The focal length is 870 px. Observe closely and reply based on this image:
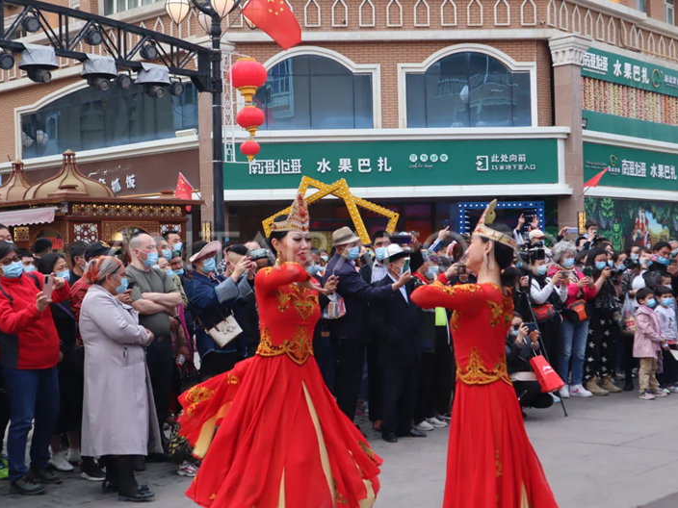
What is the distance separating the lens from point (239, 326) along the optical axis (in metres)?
7.64

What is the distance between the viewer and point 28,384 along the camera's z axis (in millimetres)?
6704

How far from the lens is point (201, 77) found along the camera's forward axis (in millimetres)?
13493

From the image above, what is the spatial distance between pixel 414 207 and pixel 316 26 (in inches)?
221

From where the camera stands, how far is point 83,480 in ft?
23.7

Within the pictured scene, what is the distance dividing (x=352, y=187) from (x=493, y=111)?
439 centimetres

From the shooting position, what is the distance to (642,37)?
27247 mm

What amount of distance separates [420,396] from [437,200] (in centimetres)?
1498

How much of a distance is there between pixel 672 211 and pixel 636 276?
17.0 m

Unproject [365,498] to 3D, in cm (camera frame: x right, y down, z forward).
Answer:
(17, 154, 548)

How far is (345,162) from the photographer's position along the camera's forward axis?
22644mm

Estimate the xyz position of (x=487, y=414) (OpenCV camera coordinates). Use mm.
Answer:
(830, 895, 4873)

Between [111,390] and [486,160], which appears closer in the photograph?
[111,390]

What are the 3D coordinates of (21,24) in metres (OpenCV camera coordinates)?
(-4.46, -3.23, 12.19)

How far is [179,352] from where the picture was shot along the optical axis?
8210 mm

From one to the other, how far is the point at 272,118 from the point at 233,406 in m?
17.7

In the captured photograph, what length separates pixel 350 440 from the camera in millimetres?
5665

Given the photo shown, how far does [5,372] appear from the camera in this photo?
6.72m

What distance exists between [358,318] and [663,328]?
495 cm

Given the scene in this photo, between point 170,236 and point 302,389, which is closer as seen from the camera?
point 302,389

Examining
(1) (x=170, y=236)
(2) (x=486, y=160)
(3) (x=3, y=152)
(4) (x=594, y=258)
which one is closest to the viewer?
(1) (x=170, y=236)

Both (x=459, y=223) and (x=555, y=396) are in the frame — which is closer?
(x=555, y=396)

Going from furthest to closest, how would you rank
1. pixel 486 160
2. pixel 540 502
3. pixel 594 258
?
pixel 486 160 → pixel 594 258 → pixel 540 502
